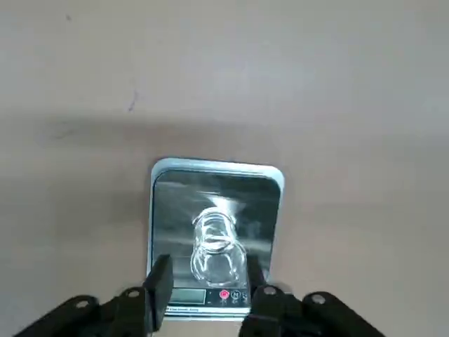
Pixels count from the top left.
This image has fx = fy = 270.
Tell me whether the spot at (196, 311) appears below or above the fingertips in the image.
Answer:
below
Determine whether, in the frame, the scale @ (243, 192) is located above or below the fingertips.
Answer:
above
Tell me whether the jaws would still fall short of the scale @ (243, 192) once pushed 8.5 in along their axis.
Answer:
no
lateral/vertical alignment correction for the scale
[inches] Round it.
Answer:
right by 1 in and up by 1 in
